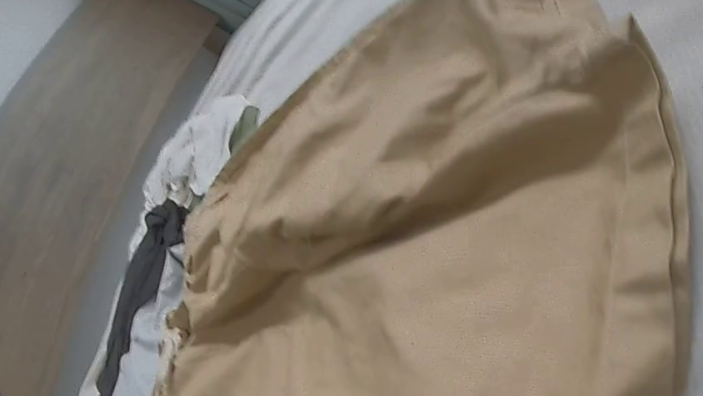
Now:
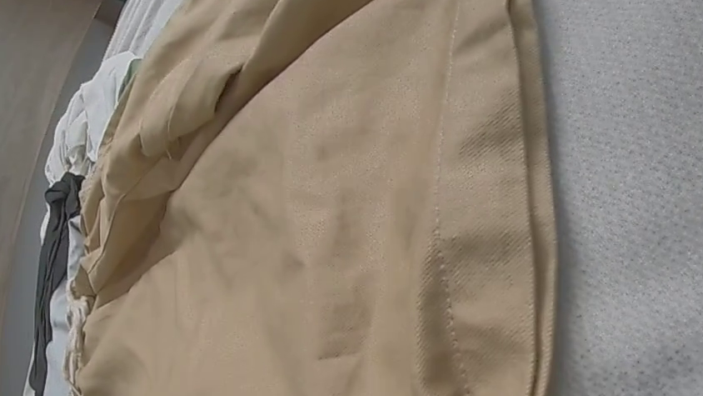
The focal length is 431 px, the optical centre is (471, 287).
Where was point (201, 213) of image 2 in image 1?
[337, 311]
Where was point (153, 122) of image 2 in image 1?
[302, 214]
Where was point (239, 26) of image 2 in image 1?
[397, 148]
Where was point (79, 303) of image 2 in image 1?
[172, 335]
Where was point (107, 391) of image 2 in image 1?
out of view
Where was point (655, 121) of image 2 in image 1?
out of view
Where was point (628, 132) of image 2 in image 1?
out of view
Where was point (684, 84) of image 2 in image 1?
out of view
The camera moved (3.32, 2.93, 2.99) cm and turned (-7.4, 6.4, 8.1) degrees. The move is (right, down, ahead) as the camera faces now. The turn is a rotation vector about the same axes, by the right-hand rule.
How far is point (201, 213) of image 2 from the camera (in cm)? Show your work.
Same point in image 1: (337, 311)
Lens distortion: too large to triangulate
Depth: about 18.2 cm
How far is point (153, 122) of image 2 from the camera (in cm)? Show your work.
Same point in image 1: (302, 214)
Lens distortion: too large to triangulate
Depth: about 17.0 cm
